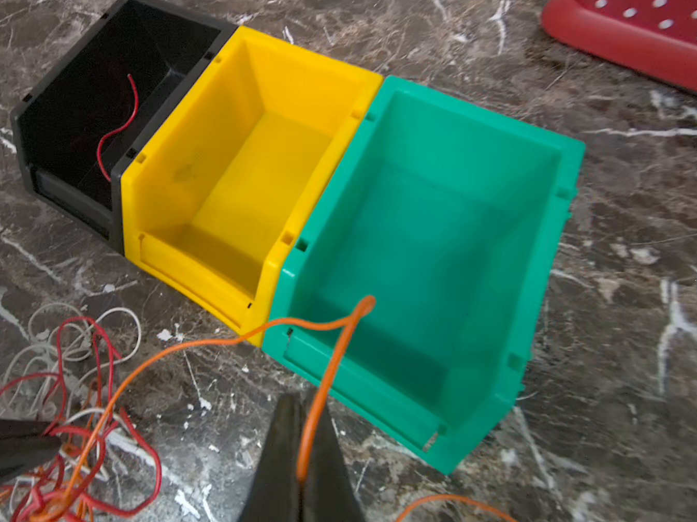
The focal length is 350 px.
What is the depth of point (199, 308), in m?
0.266
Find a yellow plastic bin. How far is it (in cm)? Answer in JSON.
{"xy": [301, 56], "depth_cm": 24.8}
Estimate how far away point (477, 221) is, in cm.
26.1
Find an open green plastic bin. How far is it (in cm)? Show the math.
Position in the image: (489, 116)
Edges: (369, 420), (480, 108)
Size in the image = √((480 - 369)² + (420 - 108)²) = 331 px
Physical size ≈ 18.2 cm
Depth = focal length × physical size / size in the image = 350 × 18.2 / 331 = 19.2 cm
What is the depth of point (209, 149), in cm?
27.4
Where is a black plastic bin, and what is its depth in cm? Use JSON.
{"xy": [64, 81], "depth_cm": 27.6}
